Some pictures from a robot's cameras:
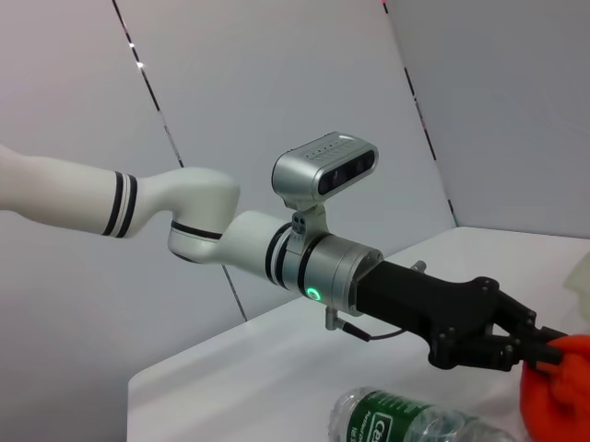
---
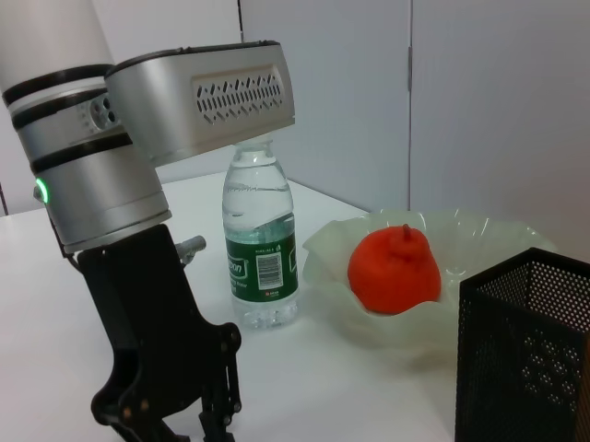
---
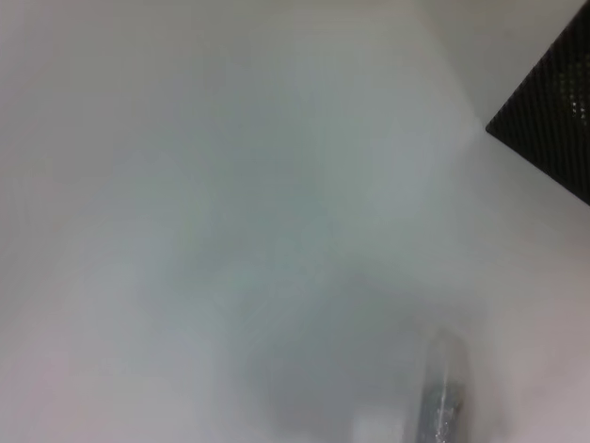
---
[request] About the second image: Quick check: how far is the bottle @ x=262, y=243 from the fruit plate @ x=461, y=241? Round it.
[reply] They're about 22 cm apart.
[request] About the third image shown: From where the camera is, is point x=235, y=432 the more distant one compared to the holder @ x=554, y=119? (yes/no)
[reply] Yes
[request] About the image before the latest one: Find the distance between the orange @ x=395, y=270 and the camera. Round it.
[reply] I'd estimate 48 cm.
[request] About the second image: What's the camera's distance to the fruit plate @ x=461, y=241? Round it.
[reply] The depth is 56 cm.
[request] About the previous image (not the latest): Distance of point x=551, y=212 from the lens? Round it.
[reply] It's about 51 cm away.
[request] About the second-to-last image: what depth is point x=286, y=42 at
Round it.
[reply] I'd estimate 83 cm.
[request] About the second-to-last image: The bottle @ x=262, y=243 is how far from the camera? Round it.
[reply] 45 cm, roughly.
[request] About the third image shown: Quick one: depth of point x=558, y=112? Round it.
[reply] Estimated at 17 cm.
